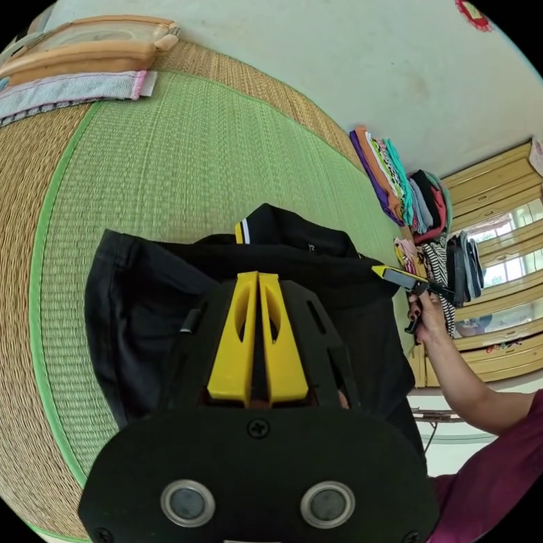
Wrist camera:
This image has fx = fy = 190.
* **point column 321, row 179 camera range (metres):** 0.515
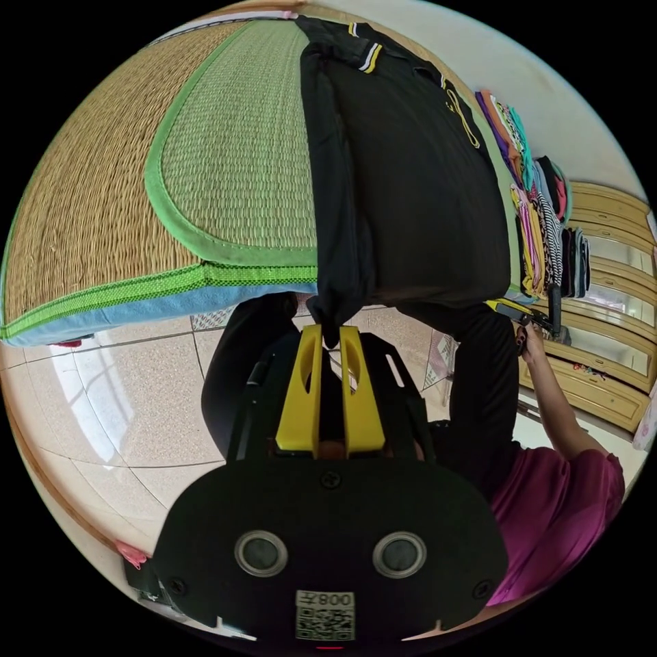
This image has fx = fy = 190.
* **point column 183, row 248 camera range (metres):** 0.118
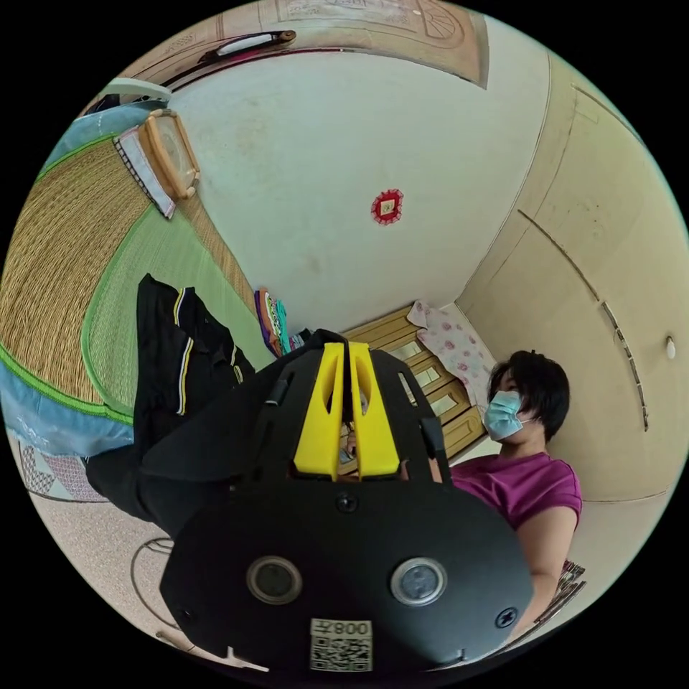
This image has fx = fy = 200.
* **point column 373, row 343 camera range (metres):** 2.688
